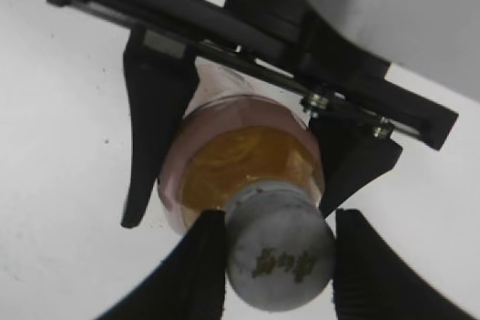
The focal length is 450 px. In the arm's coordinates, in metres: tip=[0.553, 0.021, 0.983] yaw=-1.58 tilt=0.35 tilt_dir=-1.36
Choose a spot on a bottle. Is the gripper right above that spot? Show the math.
Bottle: at (244, 158)
Where the gripper would land: (282, 246)
Error right in the image: about -0.002 m
Error up in the image: about 0.017 m
Image right, in the arm's axes = (cos(yaw), sin(yaw)) = (cos(-1.58), sin(-1.58)) = (-0.009, -1.000)
Image up, in the arm's axes = (-sin(yaw), cos(yaw)) = (1.000, -0.009)
Move = error right * image right + error up * image up = -0.002 * (-0.009, -1.000) + 0.017 * (1.000, -0.009) = (0.017, 0.002) m
Target = tip + move = (0.553, 0.021) + (0.017, 0.002) = (0.570, 0.023) m
Length of the move = sqrt(0.017^2 + 0.002^2) = 0.017 m
Lined up (within 0.02 m)? 0.017 < 0.02, so yes
